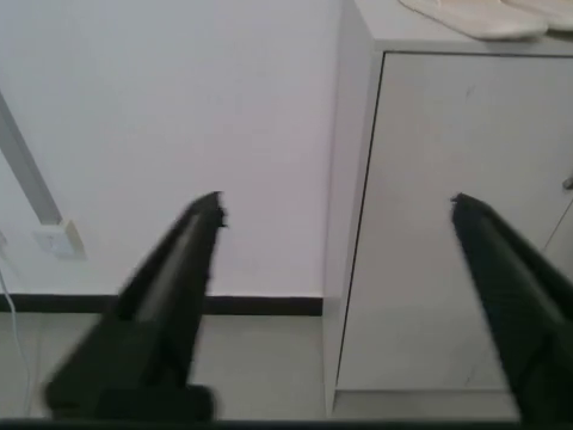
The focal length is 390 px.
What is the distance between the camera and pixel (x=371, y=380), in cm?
60.1
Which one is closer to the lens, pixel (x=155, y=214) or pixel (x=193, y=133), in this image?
pixel (x=193, y=133)
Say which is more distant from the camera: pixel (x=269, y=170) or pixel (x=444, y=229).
pixel (x=269, y=170)
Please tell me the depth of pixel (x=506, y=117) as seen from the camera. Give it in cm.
30.8
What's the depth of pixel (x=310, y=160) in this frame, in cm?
60.1
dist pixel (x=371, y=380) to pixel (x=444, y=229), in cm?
32.7
